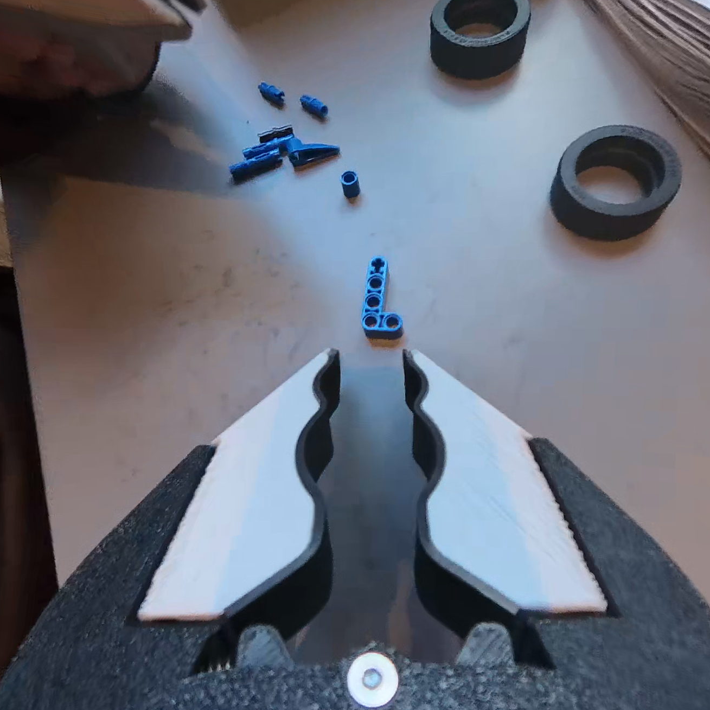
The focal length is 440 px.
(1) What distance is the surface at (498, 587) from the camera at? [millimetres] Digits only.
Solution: 62
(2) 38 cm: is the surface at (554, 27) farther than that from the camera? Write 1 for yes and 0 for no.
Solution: 0
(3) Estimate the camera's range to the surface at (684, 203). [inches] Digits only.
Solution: 6.6
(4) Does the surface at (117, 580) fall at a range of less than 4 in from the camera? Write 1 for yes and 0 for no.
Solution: 1
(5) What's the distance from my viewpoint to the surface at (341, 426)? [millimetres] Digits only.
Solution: 159
